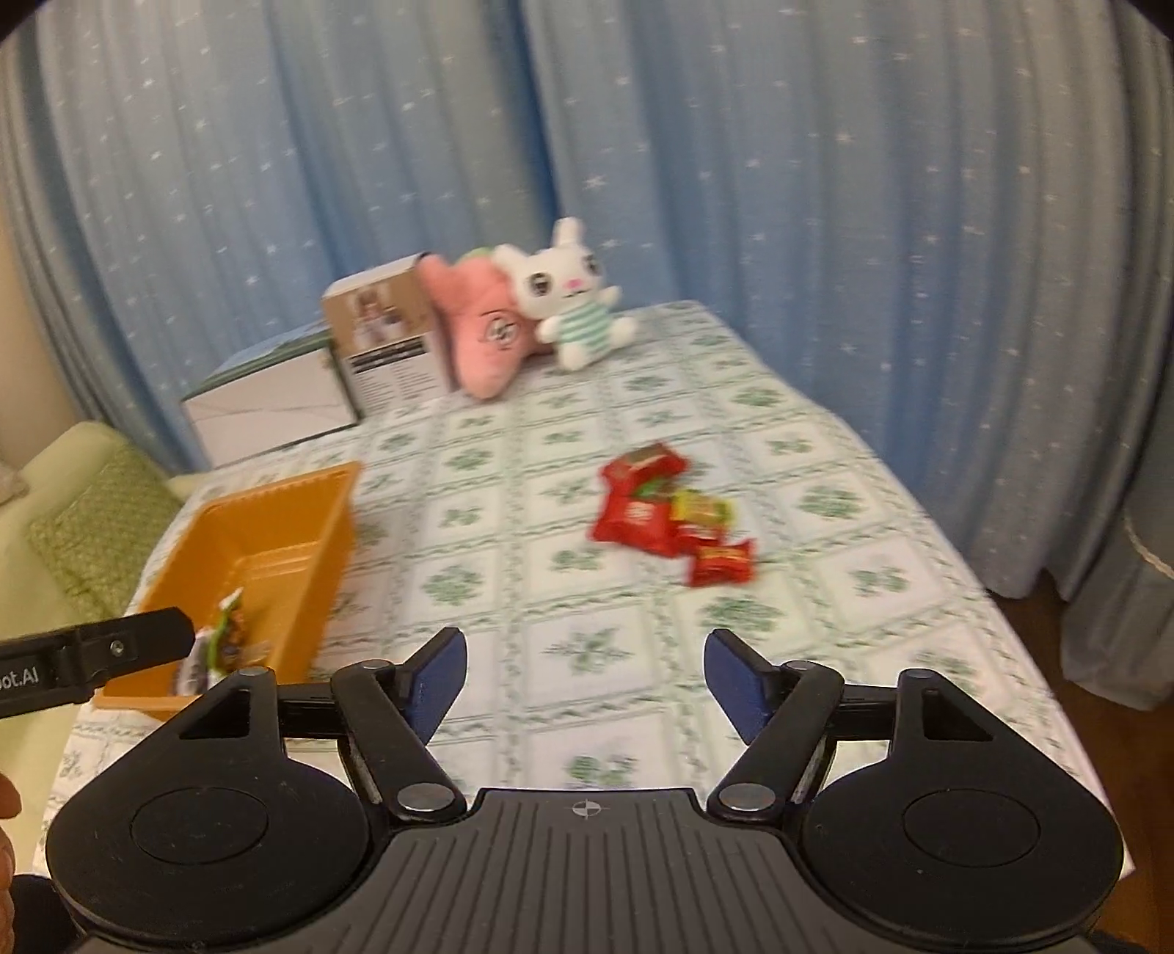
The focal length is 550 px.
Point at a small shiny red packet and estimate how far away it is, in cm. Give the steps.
Pixel: (715, 564)
Edge pixels: (692, 565), (753, 560)
Apparent size = sqrt((753 - 692)^2 + (565 - 560)^2) = 61 px
Actual size ≈ 4.2 cm
Depth = focal length * actual size / apparent size = 550 * 4.2 / 61 = 37.9 cm
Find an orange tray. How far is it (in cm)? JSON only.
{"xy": [283, 541], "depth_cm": 50.9}
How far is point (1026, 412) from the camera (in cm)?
84.6
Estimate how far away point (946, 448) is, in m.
1.014
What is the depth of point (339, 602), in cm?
43.6
